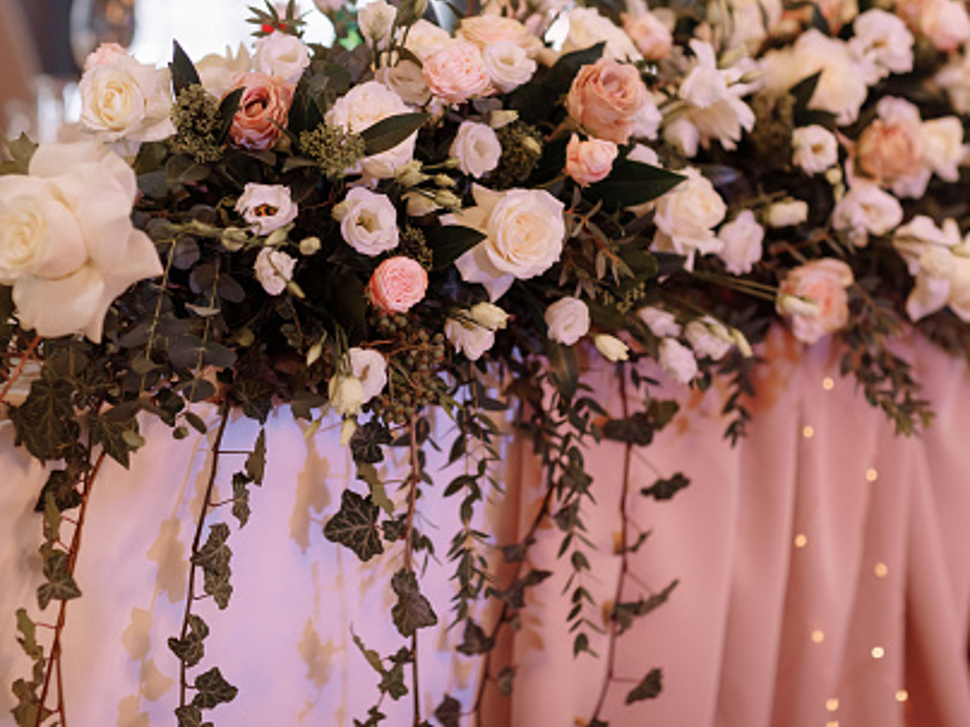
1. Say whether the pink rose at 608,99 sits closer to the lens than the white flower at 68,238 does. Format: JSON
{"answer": false}
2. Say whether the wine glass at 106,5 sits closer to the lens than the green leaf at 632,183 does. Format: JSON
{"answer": false}
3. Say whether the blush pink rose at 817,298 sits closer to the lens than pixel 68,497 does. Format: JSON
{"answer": false}
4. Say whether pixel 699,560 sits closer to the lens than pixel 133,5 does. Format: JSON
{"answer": true}
